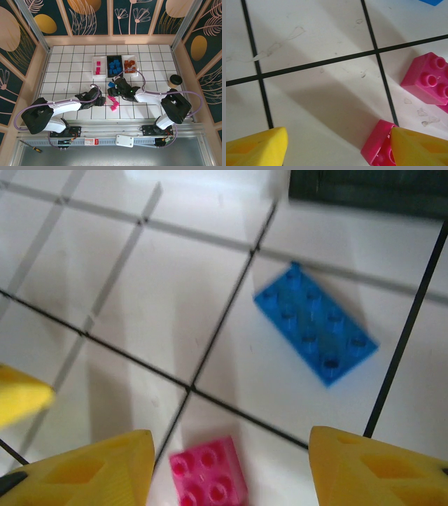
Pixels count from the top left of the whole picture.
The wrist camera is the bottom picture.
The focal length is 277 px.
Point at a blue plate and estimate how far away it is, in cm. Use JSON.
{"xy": [315, 331], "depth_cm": 14.1}
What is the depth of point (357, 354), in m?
0.132
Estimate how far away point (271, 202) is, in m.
0.190
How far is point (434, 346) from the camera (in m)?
0.141
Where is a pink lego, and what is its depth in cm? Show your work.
Position in the image: (208, 476)
Opposite edges: (175, 484), (241, 469)
Size in pixels = √((241 − 175)² + (484 − 469)²) = 68 px
Physical size ≈ 3.6 cm
Distance from the camera = focal length × physical size ÷ size in pixels = 277 × 3.6 ÷ 68 = 14.7 cm
